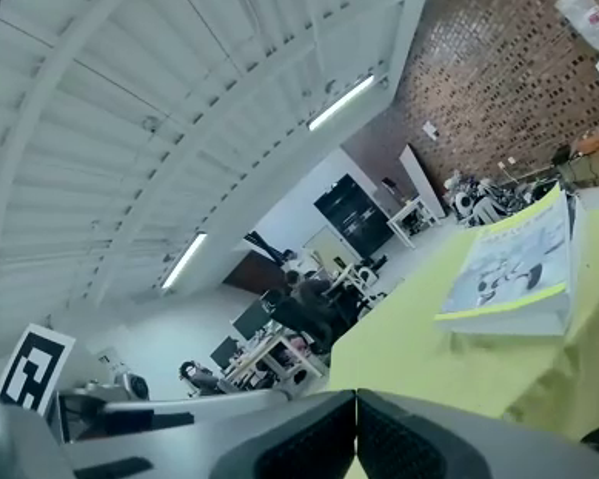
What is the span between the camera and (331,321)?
2196mm

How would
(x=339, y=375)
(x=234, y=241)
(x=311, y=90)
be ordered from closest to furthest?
1. (x=339, y=375)
2. (x=311, y=90)
3. (x=234, y=241)

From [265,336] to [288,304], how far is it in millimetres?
1078

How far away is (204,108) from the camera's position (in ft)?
7.667

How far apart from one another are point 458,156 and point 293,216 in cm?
339.8

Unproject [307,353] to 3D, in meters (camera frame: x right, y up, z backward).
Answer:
(0.053, -1.360, -2.611)

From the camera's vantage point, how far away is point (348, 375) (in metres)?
0.483

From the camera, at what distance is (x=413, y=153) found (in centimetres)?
452.5

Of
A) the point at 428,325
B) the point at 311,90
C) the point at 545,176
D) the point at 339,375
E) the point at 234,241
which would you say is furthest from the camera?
the point at 234,241

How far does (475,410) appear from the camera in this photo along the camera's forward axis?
162mm

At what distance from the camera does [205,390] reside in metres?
2.169

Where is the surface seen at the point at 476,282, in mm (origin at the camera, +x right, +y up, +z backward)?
(256, -56, -273)

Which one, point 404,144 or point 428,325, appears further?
point 404,144

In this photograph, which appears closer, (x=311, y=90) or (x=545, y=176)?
(x=545, y=176)

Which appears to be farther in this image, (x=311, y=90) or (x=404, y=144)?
(x=404, y=144)

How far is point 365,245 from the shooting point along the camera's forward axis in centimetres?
497.1

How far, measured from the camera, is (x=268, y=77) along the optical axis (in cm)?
232.8

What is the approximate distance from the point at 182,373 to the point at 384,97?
5.308 metres

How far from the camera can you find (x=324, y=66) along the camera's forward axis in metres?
2.853

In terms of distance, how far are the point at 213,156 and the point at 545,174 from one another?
4.087 metres

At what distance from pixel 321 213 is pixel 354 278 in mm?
2600

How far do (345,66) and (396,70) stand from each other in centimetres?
93.9

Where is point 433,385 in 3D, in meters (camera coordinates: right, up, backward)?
(0.179, -0.200, -0.245)
